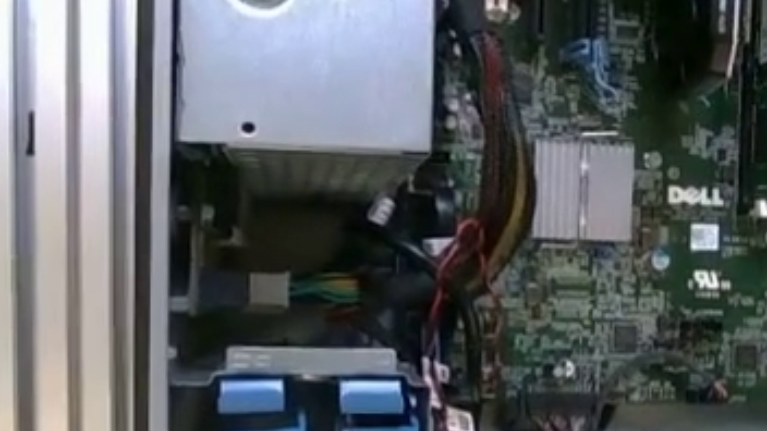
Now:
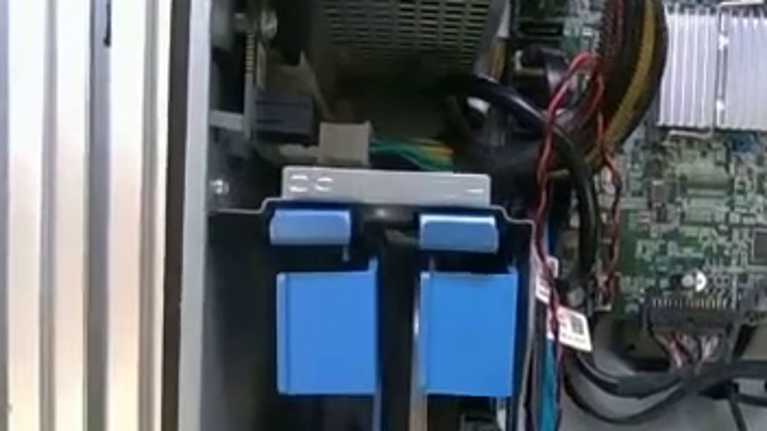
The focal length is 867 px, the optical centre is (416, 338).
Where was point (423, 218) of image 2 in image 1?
[342, 385]
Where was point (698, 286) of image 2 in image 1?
[567, 373]
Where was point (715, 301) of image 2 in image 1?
[582, 385]
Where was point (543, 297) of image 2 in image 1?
[437, 407]
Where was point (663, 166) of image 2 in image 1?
[536, 271]
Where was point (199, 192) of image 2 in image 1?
[161, 370]
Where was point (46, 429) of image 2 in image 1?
out of view
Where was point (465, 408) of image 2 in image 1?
out of view
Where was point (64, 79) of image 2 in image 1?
out of view
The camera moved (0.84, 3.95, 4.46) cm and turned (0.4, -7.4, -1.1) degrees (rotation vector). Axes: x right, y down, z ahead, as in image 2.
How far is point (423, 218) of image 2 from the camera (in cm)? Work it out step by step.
In image 1: (342, 385)
Lens distortion: small
With the camera's turn undone = (342, 385) rotated by (-0.4, 7.4, 1.1) degrees = (453, 391)
Shift in y = 391 - 218 = 173 px
Pixels from centre = 391 - 338 = 53 px
Depth = (focal length · move down - pixels from centre · move ahead) / shift = (867 · 3.95 - 53 · 4.46) / 173 = (3424.65 - 236.38) / 173 = 3188.27 / 173 = 18.4 cm
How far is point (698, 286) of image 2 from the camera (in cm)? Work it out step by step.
In image 1: (567, 373)
Lens distortion: small
With the camera's turn undone = (567, 373) rotated by (-0.4, 7.4, 1.1) degrees = (685, 384)
Shift in y = 384 - 286 = 98 px
Pixels from centre = 384 - 338 = 46 px
Depth = (focal length · move down - pixels from centre · move ahead) / shift = (867 · 3.95 - 46 · 4.46) / 98 = (3424.65 - 205.16) / 98 = 3219.49 / 98 = 32.9 cm
